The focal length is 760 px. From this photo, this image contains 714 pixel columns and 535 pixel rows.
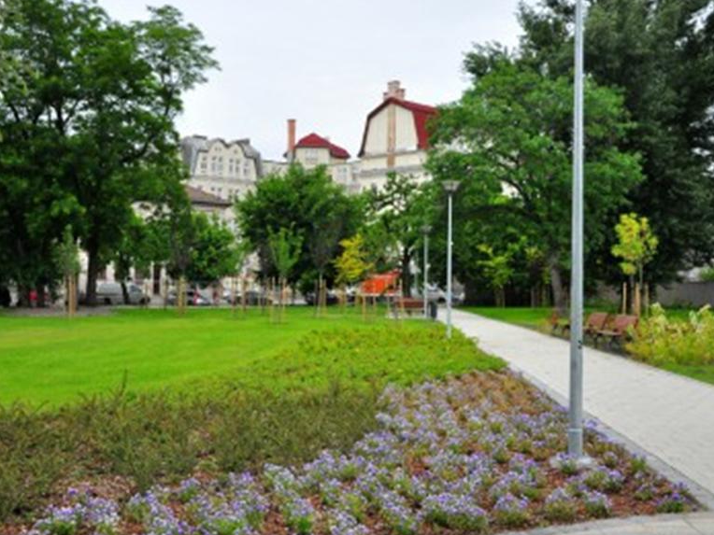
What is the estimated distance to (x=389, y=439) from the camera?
7.54m

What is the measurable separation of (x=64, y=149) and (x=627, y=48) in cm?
2647

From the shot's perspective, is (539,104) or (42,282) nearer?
(539,104)

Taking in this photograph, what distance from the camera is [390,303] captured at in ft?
134

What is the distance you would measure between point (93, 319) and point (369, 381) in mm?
22095

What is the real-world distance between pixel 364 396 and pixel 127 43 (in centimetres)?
3289

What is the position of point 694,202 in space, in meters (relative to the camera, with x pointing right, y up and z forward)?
(15.21, 2.94, 34.02)

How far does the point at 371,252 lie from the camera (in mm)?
49057

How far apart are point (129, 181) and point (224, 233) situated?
23.3m

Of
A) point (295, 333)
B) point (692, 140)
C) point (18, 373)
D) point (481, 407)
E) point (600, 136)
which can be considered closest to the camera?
point (481, 407)

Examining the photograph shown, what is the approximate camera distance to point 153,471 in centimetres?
604

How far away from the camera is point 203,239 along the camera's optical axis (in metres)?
58.5

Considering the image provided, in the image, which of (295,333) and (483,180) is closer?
(295,333)

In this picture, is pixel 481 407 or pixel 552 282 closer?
pixel 481 407

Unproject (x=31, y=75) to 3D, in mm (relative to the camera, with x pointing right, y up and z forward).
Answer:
(-2026, 1198, 4692)

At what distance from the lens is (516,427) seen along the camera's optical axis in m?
8.54

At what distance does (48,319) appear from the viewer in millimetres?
29839

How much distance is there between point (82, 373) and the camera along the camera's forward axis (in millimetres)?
13099

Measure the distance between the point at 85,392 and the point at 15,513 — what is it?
19.1ft

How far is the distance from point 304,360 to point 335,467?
8.54 metres

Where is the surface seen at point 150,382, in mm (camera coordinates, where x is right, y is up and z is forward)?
(-3322, -1853, 12202)

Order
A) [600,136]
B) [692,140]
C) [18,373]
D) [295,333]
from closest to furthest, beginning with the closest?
1. [18,373]
2. [295,333]
3. [600,136]
4. [692,140]

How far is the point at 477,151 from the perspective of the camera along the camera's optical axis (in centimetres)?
3135
